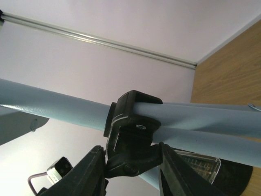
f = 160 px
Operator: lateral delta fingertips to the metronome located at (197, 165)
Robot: Right 15.0 cm
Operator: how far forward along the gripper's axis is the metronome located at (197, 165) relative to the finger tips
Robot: 18.2 cm
